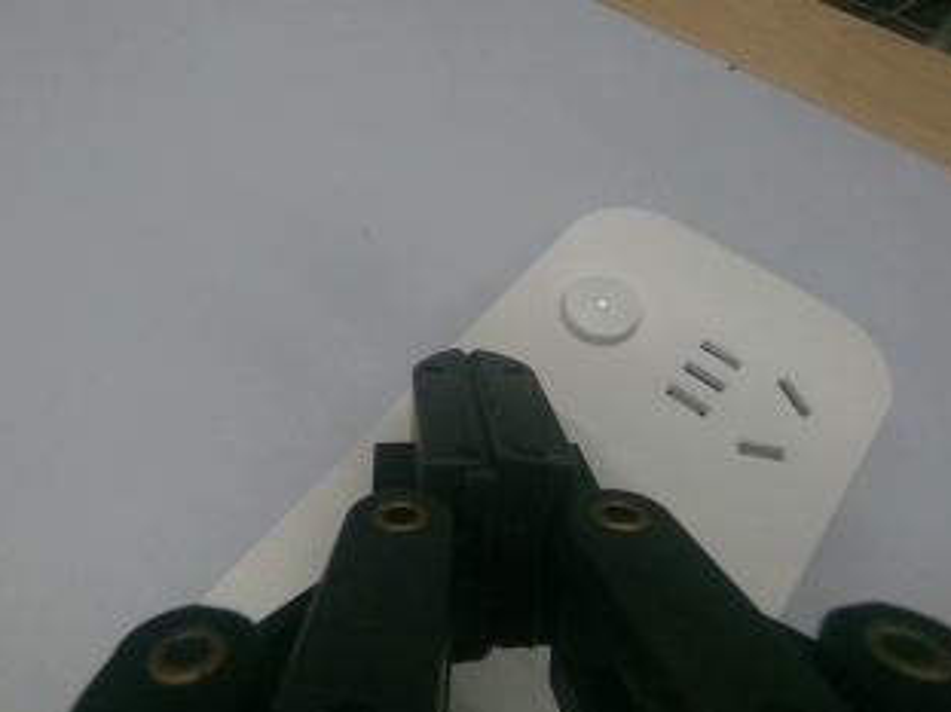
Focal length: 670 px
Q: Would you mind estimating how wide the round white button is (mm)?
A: 14 mm.
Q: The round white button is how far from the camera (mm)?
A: 125 mm.
